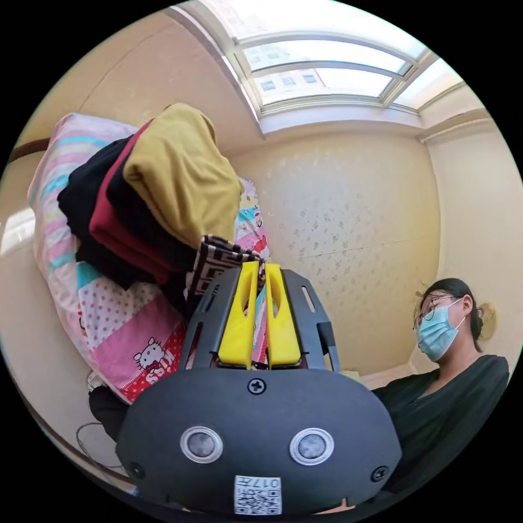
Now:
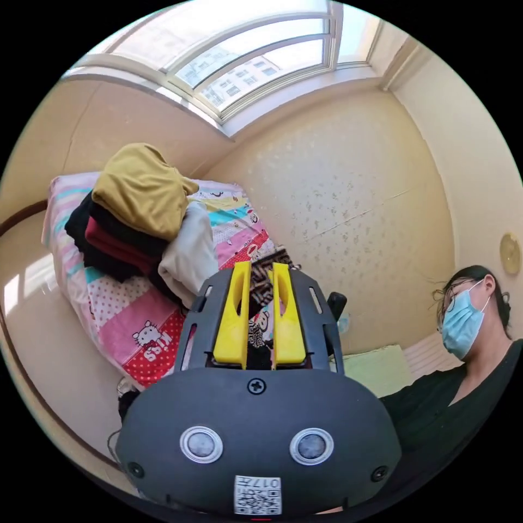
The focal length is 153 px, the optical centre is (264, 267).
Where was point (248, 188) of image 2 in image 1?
[261, 190]
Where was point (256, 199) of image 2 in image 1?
[265, 203]
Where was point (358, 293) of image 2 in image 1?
[334, 318]
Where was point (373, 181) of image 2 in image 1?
[380, 222]
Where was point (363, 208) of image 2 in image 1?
[363, 244]
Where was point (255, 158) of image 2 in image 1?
[278, 163]
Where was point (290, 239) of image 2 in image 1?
[286, 252]
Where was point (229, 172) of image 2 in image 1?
[248, 168]
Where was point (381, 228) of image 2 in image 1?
[373, 266]
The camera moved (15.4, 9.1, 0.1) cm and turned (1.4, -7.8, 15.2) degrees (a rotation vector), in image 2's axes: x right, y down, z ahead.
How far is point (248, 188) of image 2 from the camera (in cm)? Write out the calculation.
Same point in image 1: (261, 190)
Lens distortion: too large to triangulate
Depth by eye ≈ 167.3 cm
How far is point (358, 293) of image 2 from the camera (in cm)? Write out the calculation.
Same point in image 1: (334, 318)
Lens distortion: too large to triangulate
Depth by eye ≈ 181.8 cm
